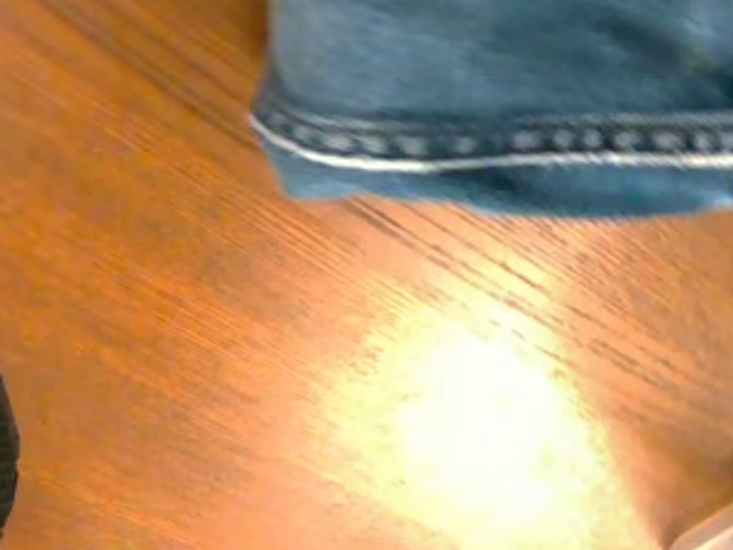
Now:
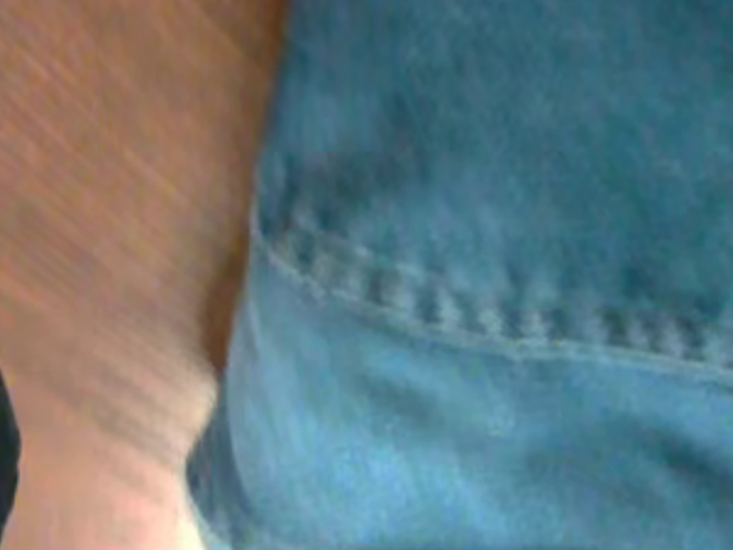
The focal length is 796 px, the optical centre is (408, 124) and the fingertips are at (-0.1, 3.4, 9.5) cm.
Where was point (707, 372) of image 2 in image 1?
out of view
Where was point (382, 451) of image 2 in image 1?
[384, 28]
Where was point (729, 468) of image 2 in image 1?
[659, 32]
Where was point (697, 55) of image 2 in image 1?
out of view
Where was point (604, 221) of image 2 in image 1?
out of view
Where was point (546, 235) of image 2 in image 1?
out of view
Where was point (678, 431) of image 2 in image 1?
[614, 3]
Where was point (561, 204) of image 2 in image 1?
out of view
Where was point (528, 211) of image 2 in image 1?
out of view
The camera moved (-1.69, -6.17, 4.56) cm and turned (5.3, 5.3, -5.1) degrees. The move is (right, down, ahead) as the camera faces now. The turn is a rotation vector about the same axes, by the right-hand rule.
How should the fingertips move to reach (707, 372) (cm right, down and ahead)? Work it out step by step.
Same point in image 1: out of view, so can't triangulate
Depth by eye ≈ 13.4 cm
Right of the camera = (x - centre x) * depth / focal length = (707 - 408) * 13.4 / 796 = 5.0 cm
Down from the camera = (y - centre y) * depth / focal length = (372 - 124) * 13.4 / 796 = 4.2 cm
From the fingertips = (right, down, depth) - fingertips = (5.0, 4.2, 13.4) - (-0.1, 3.4, 9.5) = (5.1, 0.8, 3.9) cm
Would the fingertips close on that exact spot? no
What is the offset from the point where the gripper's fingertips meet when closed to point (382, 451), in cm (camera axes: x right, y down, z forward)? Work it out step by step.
Same point in image 1: (384, 28)
Lens distortion: small
With the camera's turn undone = (384, 28) rotated by (-5.3, -5.3, 5.1) degrees = (316, 97)
Shift in y = 97 - 451 = -354 px
Pixels from centre = 97 - 124 = -27 px
Depth = (focal length * move down - pixels from centre * move ahead) / shift = (796 * (-6.17) - (-27) * 4.56) / (-354) = (-4911.32 - (-123.12)) / (-354) = -4788.2 / (-354) = 13.5 cm
Right of the camera = (x - centre x) * depth / focal length = (382 - 408) * 13.5 / 796 = -0.4 cm
Down from the camera = (y - centre y) * depth / focal length = (451 - 124) * 13.5 / 796 = 5.5 cm
From the fingertips = (right, down, depth) - fingertips = (-0.4, 5.5, 13.5) - (-0.1, 3.4, 9.5) = (-0.3, 2.1, 4.0) cm
Would the fingertips close on that exact spot? no
